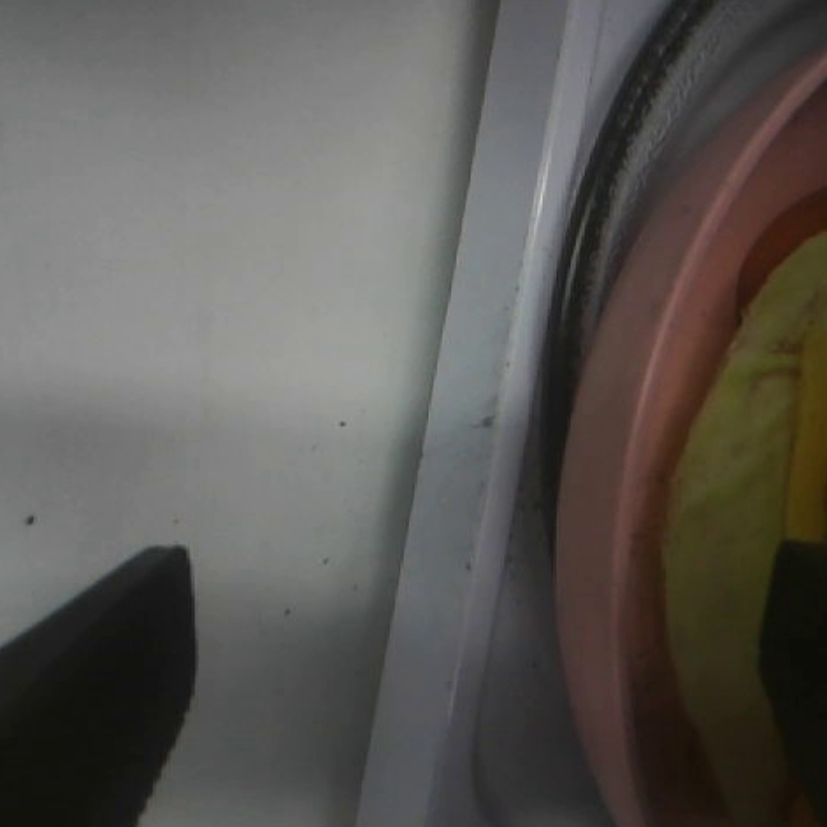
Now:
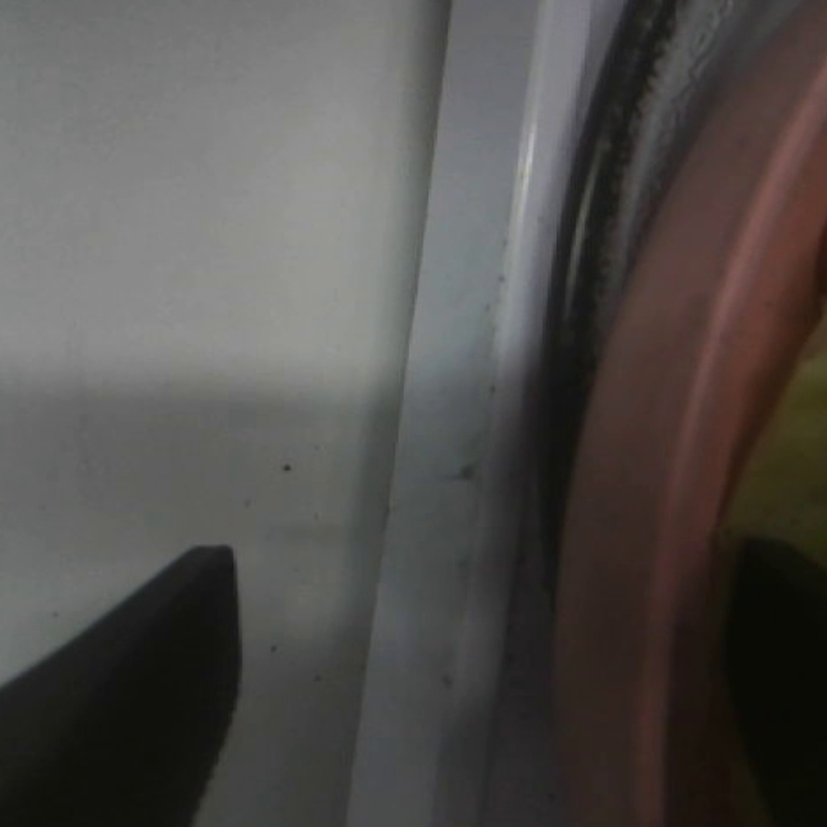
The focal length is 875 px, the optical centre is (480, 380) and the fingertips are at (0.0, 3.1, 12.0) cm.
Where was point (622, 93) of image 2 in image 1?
[605, 168]
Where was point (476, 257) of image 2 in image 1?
[498, 271]
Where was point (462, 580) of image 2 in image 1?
[481, 496]
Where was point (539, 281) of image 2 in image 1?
[544, 294]
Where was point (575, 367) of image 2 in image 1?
[568, 352]
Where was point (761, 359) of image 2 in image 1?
[698, 352]
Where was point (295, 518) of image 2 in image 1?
[346, 463]
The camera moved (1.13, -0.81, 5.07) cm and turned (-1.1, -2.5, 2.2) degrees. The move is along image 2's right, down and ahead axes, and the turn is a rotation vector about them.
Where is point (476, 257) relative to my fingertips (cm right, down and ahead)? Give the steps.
Same point in image 1: (498, 271)
Lens distortion: small
Without the rotation = (498, 271) rotated by (1.1, 2.5, -2.2) degrees = (532, 252)
Disparity in x = 532 - 476 = 56 px
Pixels from centre = 532 - 480 = 52 px
Depth = (focal length * move right - pixels from centre * move ahead) / disparity = (875 * 1.13 - 52 * 5.07) / 56 = (988.75 - 263.64) / 56 = 725.11 / 56 = 12.9 cm
Right of the camera = (x - centre x) * depth / focal length = (476 - 480) * 12.9 / 875 = -0.1 cm
Down from the camera = (y - centre y) * depth / focal length = (257 - 380) * 12.9 / 875 = -1.8 cm
From the fingertips = (right, down, depth) - fingertips = (-0.1, -1.8, 12.9) - (0.0, 3.1, 12.0) = (-0.1, -4.9, 0.9) cm
Would closing now pinch that exact spot? no
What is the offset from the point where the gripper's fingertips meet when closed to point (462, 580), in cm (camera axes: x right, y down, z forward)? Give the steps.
Same point in image 1: (481, 496)
Lens distortion: small
Without the rotation = (481, 496) rotated by (1.1, 2.5, -2.2) degrees = (523, 478)
Disparity in y = 478 - 580 = -102 px
Pixels from centre = 478 - 380 = 98 px
Depth = (focal length * move down - pixels from centre * move ahead) / disparity = (875 * (-0.81) - 98 * 5.07) / (-102) = (-708.75 - 496.86) / (-102) = -1205.61 / (-102) = 11.8 cm
Right of the camera = (x - centre x) * depth / focal length = (462 - 480) * 11.8 / 875 = -0.2 cm
Down from the camera = (y - centre y) * depth / focal length = (580 - 380) * 11.8 / 875 = 2.7 cm
From the fingertips = (right, down, depth) - fingertips = (-0.2, 2.7, 11.8) - (0.0, 3.1, 12.0) = (-0.2, -0.4, -0.2) cm
Would closing now pinch that exact spot? yes
